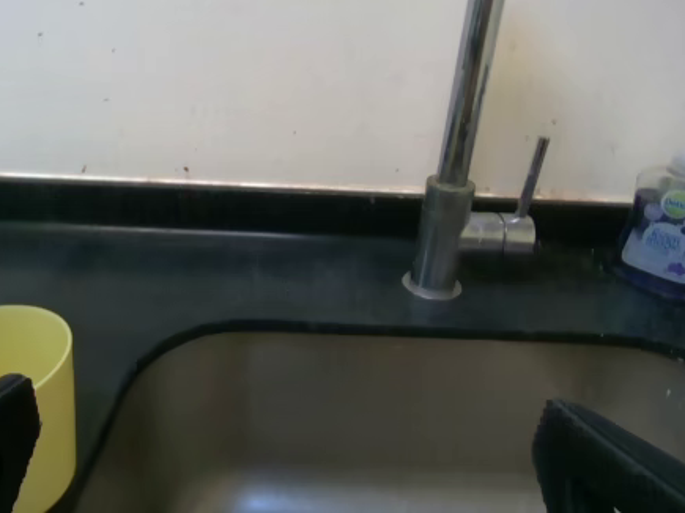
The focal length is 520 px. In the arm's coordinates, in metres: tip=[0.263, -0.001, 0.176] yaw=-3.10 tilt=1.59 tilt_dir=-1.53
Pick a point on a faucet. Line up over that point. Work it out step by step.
Faucet: pixel (463, 136)
Where the gripper would land: below the picture
Gap right in the picture ≈ 0.122 m
Gap up in the picture ≈ 0.283 m
Picture right, in the arm's axes = (cos(yaw), sin(yaw)) = (cos(-3.10), sin(-3.10)) = (-0.999, -0.042)
Picture up, in the arm's axes = (-sin(yaw), cos(yaw)) = (0.042, -0.999)
Move = gap right · picture right + gap up · picture up = 0.122 · (-0.999, -0.042) + 0.283 · (0.042, -0.999) = (-0.110, -0.288) m
Target = tip + move = (0.263, -0.001) + (-0.110, -0.288) = (0.153, -0.289) m
Length of the move = √((-0.110)² + (-0.288)²) = 0.308 m
Lined up to begin with (within 0.02 m)? 0.308 ≥ 0.02, so no
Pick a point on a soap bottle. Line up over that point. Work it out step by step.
Soap bottle: pixel (679, 230)
Where the gripper would land: below the picture
Gap right in the picture ≈ 0.314 m
Gap up in the picture ≈ 0.298 m
Picture right, in the arm's axes = (cos(yaw), sin(yaw)) = (cos(-3.10), sin(-3.10)) = (-0.999, -0.042)
Picture up, in the arm's axes = (-sin(yaw), cos(yaw)) = (0.042, -0.999)
Move = gap right · picture right + gap up · picture up = 0.314 · (-0.999, -0.042) + 0.298 · (0.042, -0.999) = (-0.301, -0.311) m
Target = tip + move = (0.263, -0.001) + (-0.301, -0.311) = (-0.038, -0.312) m
Length of the move = √((-0.301)² + (-0.311)²) = 0.433 m
Lined up to begin with (within 0.02 m)? 0.433 ≥ 0.02, so no
